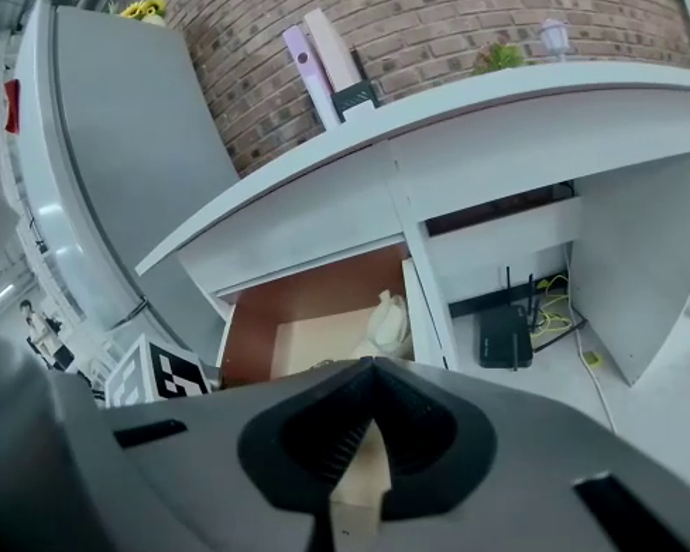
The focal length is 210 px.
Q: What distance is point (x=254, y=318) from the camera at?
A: 36.6 cm.
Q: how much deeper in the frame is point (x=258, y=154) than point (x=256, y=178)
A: 55.1 cm.
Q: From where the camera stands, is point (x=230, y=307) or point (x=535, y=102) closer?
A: Point (x=535, y=102).
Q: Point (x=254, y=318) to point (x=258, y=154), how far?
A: 64.6 cm.
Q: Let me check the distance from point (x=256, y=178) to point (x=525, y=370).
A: 86.4 cm.
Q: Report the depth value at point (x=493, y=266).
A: 65.6 cm.
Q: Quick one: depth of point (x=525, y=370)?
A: 54.0 cm.
